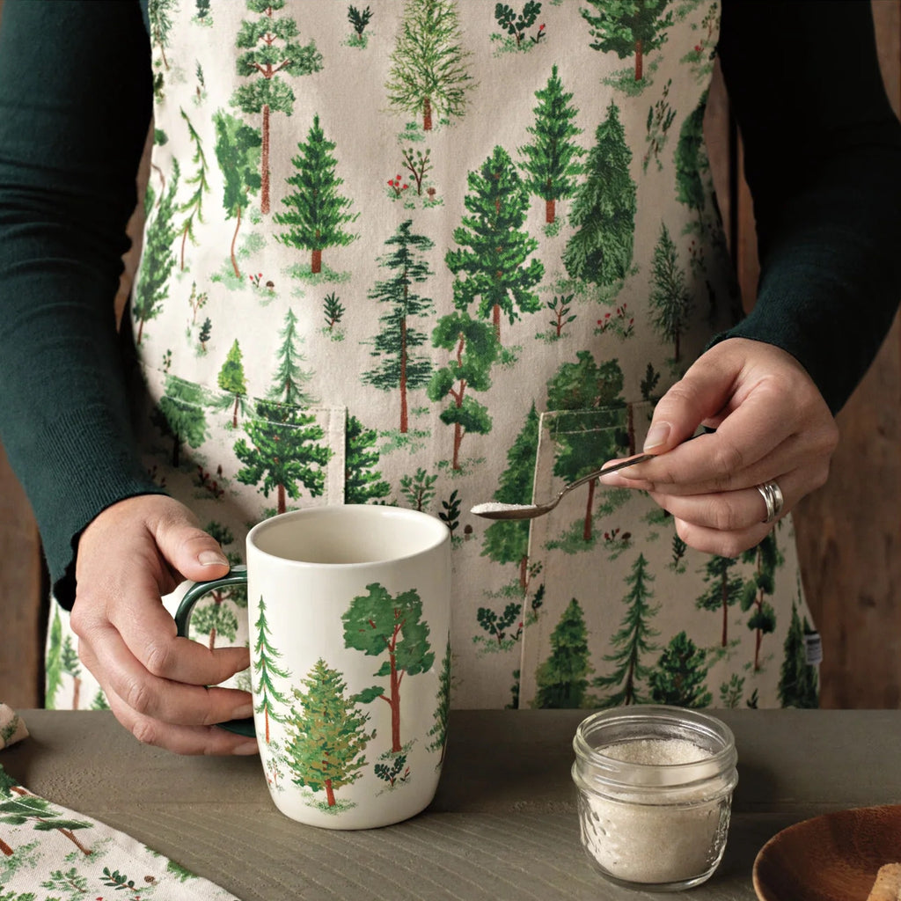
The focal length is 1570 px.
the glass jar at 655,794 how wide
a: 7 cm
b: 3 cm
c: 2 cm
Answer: a
